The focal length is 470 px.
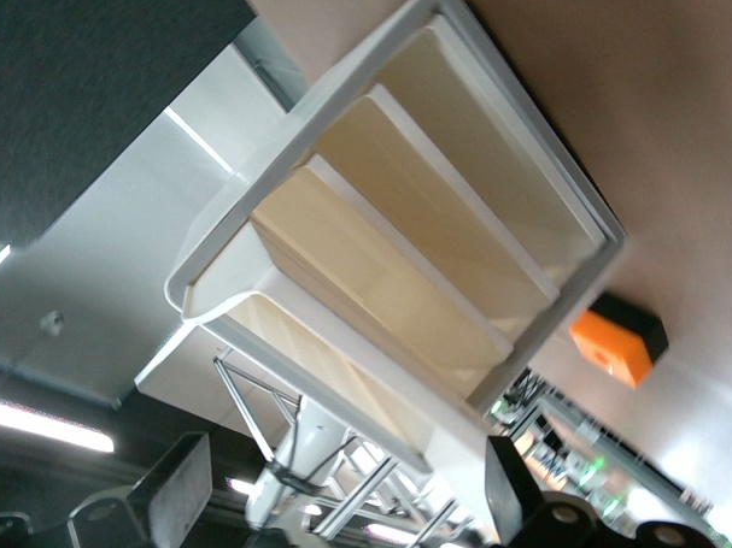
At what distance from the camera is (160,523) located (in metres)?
0.12

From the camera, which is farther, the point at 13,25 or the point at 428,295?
the point at 13,25

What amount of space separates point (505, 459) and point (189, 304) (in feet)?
0.75

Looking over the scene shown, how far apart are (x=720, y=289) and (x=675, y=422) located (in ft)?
1.61

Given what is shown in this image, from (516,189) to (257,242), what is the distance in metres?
0.26

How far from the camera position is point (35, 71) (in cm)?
219.7

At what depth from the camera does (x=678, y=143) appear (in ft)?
0.96

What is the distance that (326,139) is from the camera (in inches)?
13.65

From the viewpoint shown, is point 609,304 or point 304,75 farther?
point 304,75

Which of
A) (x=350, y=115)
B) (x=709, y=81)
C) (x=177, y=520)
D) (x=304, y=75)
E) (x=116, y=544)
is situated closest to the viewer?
(x=116, y=544)

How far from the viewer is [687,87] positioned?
25.7 centimetres

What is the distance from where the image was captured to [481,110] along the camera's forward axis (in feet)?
1.26

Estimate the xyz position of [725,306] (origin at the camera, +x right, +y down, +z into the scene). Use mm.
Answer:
(310, 28, 393)

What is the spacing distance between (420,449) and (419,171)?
23.9 centimetres

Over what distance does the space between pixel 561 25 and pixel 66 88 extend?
2.65 metres

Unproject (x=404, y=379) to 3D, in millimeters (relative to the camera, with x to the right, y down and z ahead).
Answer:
(24, 67, 293)

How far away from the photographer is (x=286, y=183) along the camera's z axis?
34.9 cm

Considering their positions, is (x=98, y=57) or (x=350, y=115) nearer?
(x=350, y=115)

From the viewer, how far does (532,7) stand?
0.30 m

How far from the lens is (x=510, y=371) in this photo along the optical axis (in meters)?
0.42

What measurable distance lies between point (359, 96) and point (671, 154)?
8.39 inches

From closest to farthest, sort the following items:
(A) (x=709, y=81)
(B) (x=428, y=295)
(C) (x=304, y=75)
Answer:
1. (A) (x=709, y=81)
2. (B) (x=428, y=295)
3. (C) (x=304, y=75)

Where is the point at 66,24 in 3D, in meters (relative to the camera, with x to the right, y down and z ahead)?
(-1.375, -1.148, 2.189)
